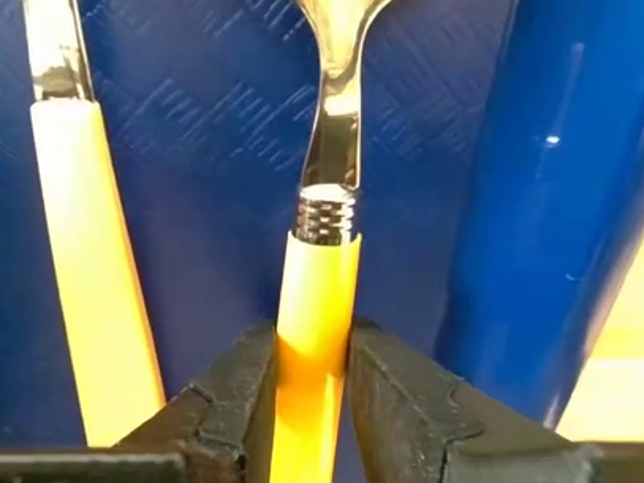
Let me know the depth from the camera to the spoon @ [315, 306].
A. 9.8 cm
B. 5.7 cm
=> A
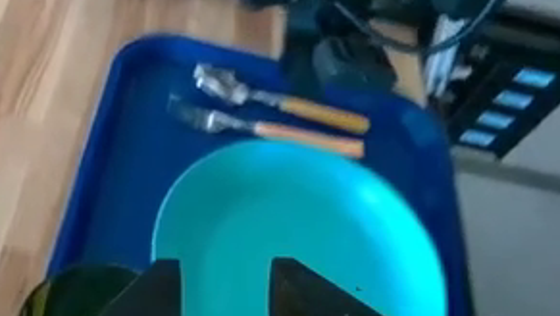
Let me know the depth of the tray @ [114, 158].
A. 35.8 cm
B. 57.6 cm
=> B
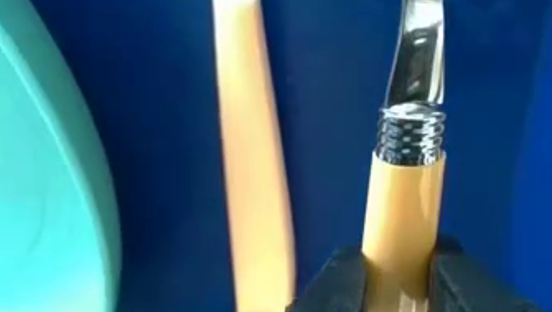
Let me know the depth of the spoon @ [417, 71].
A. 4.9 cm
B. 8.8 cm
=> B
